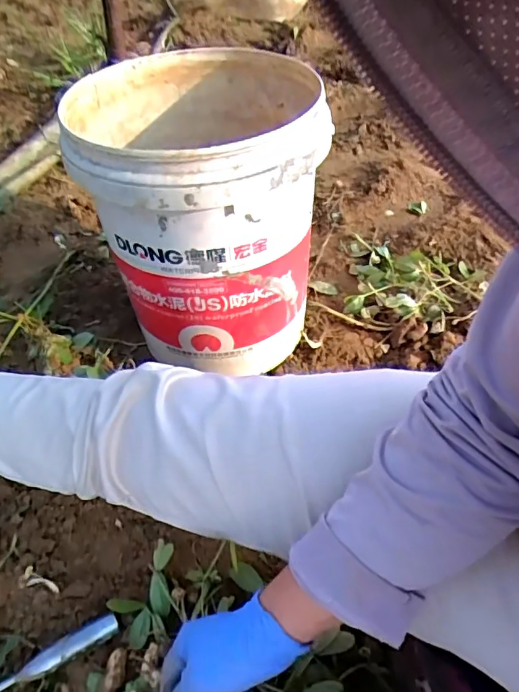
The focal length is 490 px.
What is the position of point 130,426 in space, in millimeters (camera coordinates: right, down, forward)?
(-114, 71, 435)

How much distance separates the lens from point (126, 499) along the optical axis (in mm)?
465

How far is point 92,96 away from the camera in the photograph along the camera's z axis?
2.042 ft

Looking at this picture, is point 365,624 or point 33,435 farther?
point 33,435

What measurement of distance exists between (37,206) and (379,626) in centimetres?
92.4

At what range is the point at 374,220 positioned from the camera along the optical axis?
98.9 cm

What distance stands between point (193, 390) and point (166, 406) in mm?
30

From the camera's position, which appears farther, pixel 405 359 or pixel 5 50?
pixel 5 50

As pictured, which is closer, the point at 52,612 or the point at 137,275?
the point at 52,612

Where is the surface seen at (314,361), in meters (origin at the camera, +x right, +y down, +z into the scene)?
(0.088, 0.024, 0.782)

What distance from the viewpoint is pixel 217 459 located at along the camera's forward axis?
41.0cm

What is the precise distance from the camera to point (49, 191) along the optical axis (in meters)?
1.013

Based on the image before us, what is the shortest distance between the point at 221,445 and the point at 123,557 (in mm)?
264

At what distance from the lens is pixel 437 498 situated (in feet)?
1.011

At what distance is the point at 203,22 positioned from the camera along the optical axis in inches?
60.13

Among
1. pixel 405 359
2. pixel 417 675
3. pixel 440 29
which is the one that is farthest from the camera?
pixel 405 359

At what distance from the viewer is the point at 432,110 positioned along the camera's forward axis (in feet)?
0.321

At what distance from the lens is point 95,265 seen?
873mm

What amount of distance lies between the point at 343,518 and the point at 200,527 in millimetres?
155

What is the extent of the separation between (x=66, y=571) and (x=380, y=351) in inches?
20.95

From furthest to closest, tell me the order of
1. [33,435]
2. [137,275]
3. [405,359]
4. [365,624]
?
[405,359]
[137,275]
[33,435]
[365,624]

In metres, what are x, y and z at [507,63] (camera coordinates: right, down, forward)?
(0.046, -0.052, 0.092)

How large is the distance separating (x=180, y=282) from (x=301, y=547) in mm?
347
